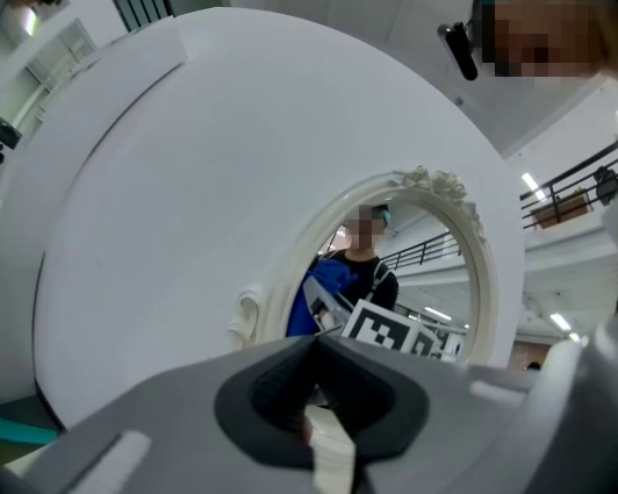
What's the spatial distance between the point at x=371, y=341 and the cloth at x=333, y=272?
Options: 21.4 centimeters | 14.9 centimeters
14.9 centimeters
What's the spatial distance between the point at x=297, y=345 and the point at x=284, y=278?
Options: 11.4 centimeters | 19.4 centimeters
19.4 centimeters
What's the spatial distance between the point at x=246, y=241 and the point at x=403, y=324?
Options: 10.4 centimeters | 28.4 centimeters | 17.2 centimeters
28.4 centimeters
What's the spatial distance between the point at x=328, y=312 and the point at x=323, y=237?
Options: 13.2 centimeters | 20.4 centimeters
13.2 centimeters
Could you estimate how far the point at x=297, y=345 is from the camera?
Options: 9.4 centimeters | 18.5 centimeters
9.4 centimeters
